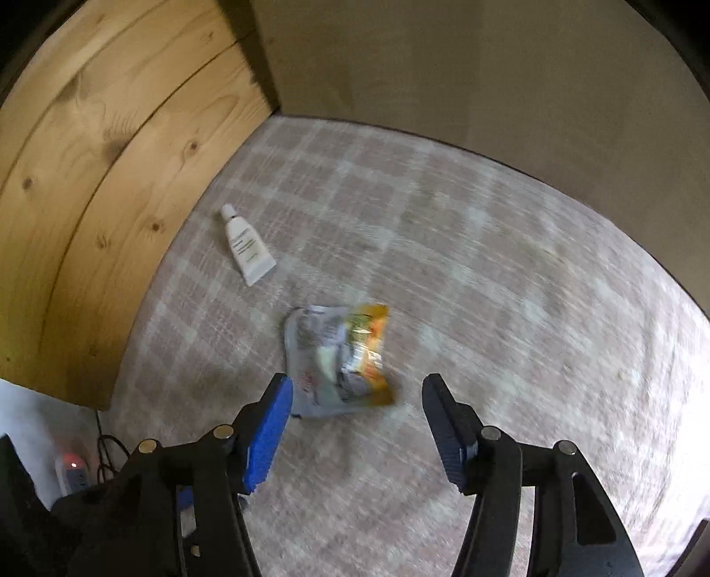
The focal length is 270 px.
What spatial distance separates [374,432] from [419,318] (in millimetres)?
55

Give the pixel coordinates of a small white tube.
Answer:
(246, 244)

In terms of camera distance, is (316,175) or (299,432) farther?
(316,175)

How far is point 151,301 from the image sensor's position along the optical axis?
170 mm

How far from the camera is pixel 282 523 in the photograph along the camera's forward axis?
10.4cm

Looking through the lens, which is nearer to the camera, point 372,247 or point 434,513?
point 434,513

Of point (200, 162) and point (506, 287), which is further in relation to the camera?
point (200, 162)

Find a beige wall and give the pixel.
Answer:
(444, 67)

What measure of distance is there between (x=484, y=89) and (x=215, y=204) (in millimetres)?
214

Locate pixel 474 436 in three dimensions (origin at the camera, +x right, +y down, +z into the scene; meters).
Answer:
(0.038, 0.043, 0.076)

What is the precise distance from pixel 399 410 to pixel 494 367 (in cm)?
4.6

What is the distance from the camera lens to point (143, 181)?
146 millimetres

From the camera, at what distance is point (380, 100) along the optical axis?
0.168 m

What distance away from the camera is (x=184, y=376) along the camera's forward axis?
14.4 centimetres

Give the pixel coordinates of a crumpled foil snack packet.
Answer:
(342, 355)

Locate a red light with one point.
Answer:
(73,465)

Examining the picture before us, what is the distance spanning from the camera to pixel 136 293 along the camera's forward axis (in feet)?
0.578

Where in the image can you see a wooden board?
(85, 197)

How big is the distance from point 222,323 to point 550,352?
17.4 centimetres

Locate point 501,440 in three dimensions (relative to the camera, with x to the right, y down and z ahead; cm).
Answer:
(4.6, 4.3, 7.1)

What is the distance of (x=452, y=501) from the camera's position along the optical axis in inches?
3.65

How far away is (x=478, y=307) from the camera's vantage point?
11.6cm
